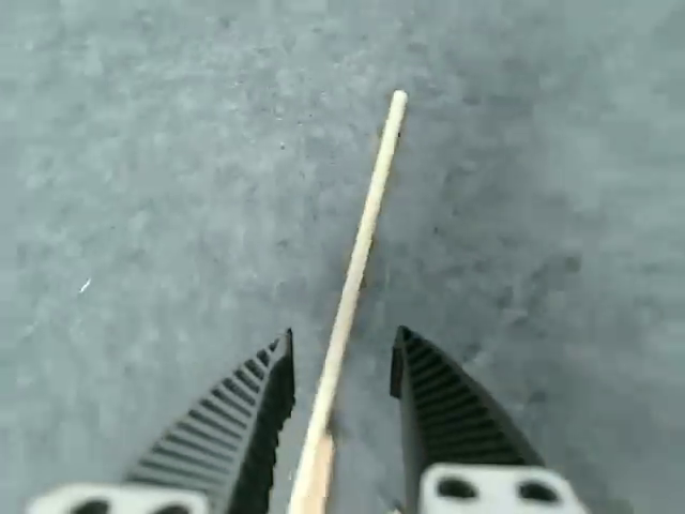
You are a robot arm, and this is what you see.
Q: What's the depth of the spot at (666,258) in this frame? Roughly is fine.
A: The camera is 17 cm from the spot at (666,258).
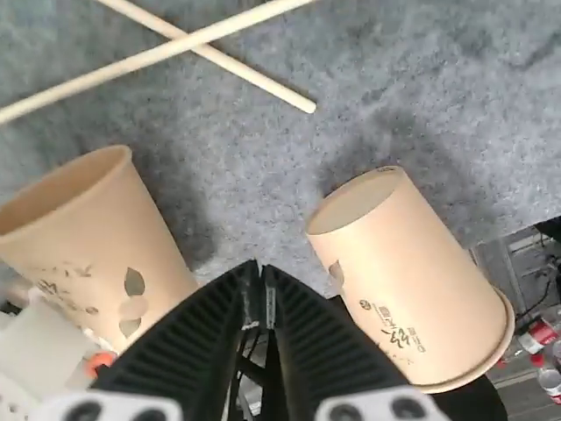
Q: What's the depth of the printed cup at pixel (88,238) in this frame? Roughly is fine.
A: The camera is 16 cm from the printed cup at pixel (88,238).
